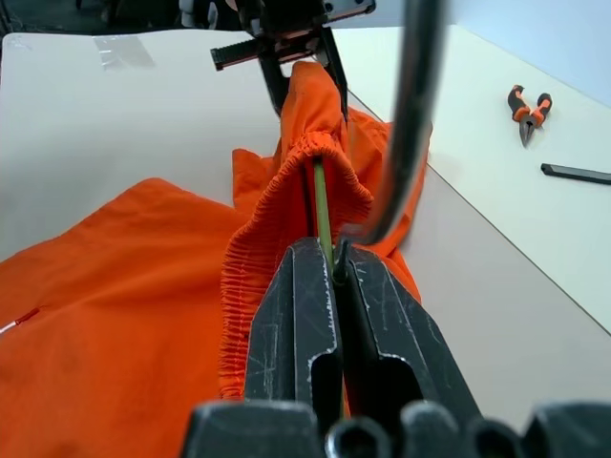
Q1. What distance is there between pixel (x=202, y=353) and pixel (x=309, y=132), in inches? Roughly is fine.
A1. About 5 inches.

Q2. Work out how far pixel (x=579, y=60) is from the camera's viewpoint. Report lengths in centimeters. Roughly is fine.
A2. About 57 centimeters.

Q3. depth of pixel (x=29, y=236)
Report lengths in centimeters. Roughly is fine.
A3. About 26 centimeters.

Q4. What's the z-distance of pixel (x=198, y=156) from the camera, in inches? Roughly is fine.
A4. About 14 inches.

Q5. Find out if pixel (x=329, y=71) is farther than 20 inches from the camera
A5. No.

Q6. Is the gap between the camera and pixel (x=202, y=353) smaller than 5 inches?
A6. No.

